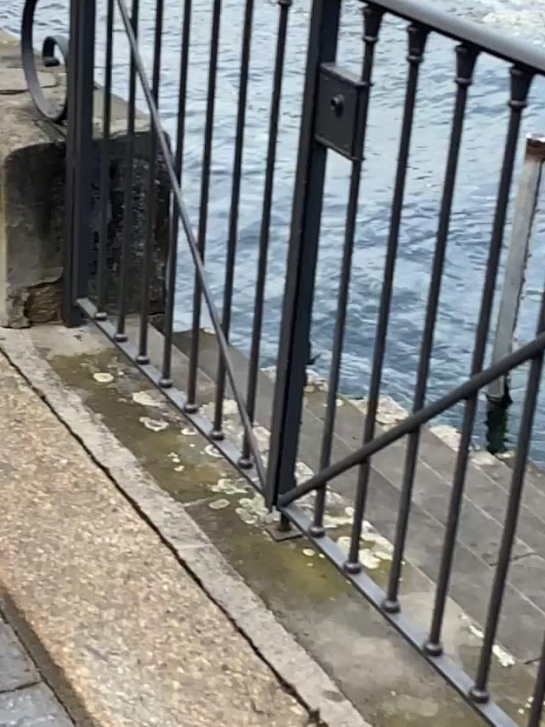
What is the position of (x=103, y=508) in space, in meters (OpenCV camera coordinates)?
(-0.32, 0.28, 2.64)

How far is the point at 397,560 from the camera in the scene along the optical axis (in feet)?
8.39

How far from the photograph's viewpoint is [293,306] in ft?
7.69

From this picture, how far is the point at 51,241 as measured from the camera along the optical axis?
10.4 feet

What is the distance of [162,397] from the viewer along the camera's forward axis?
3017 mm

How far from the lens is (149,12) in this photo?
2747mm

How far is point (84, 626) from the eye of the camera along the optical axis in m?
2.32

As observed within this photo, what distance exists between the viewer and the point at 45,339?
323cm

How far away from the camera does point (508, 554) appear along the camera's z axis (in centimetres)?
284

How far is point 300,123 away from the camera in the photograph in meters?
2.21
